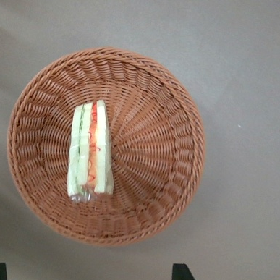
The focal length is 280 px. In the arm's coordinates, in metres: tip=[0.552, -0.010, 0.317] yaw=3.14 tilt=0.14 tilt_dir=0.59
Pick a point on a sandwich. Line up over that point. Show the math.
Sandwich: pixel (90, 152)
Going straight down, the gripper lands at: (124, 165)
Error right in the picture ≈ -0.041 m
Error up in the picture ≈ 0.033 m
Picture right, in the arm's axes = (cos(yaw), sin(yaw)) = (cos(3.14), sin(3.14)) = (-1.000, 0.002)
Picture up, in the arm's axes = (-sin(yaw), cos(yaw)) = (-0.002, -1.000)
Move = error right × picture right + error up × picture up = -0.041 × (-1.000, 0.002) + 0.033 × (-0.002, -1.000) = (0.041, -0.033) m
New position = tip + move = (0.552, -0.010) + (0.041, -0.033) = (0.593, -0.043) m
Distance to move = √(0.041² + (-0.033)²) = 0.053 m
Lined up before the move (within 0.02 m)? 0.053 ≥ 0.02, so no
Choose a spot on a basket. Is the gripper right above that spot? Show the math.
Basket: pixel (168, 166)
Going straight down, the gripper lands at: (124, 165)
Error right in the picture ≈ 0.070 m
Error up in the picture ≈ -0.002 m
Picture right, in the arm's axes = (cos(yaw), sin(yaw)) = (cos(3.14), sin(3.14)) = (-1.000, 0.002)
Picture up, in the arm's axes = (-sin(yaw), cos(yaw)) = (-0.002, -1.000)
Move = error right × picture right + error up × picture up = 0.070 × (-1.000, 0.002) + (-0.002) × (-0.002, -1.000) = (-0.070, 0.002) m
New position = tip + move = (0.552, -0.010) + (-0.070, 0.002) = (0.482, -0.008) m
Distance to move = √((-0.070)² + 0.002²) = 0.070 m
Lined up (within 0.02 m)? 0.070 ≥ 0.02, so no
